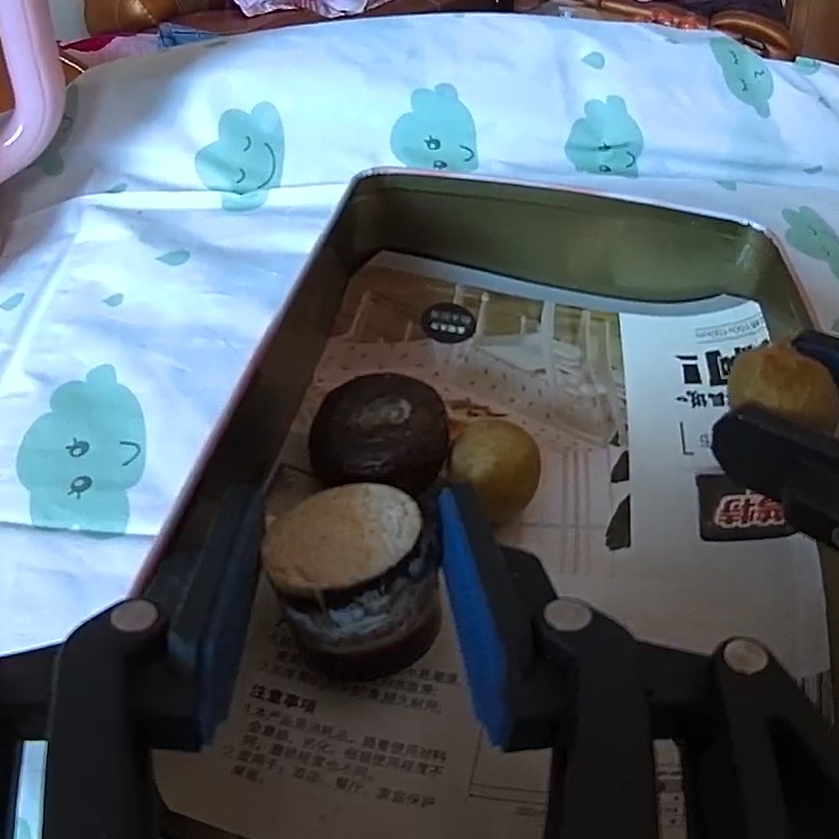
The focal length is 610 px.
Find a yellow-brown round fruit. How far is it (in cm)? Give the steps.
Pixel: (495, 469)
Edge pixels: (455, 425), (531, 499)
Size in pixels = sqrt((531 - 455)^2 + (499 - 425)^2) = 106 px
Physical size: about 2.6 cm
Depth = focal length * physical size / size in pixels = 610 * 2.6 / 106 = 15.0 cm
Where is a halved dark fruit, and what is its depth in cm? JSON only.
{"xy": [349, 581], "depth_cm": 10.4}
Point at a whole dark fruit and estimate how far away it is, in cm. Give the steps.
Pixel: (375, 431)
Edge pixels: (311, 425), (450, 440)
Size in pixels = sqrt((450 - 311)^2 + (440 - 425)^2) = 140 px
Physical size: about 3.5 cm
Depth = focal length * physical size / size in pixels = 610 * 3.5 / 140 = 15.2 cm
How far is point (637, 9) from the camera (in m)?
2.308
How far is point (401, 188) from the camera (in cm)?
20.5
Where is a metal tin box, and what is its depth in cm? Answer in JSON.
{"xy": [266, 351], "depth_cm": 13.8}
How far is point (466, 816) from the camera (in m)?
0.096
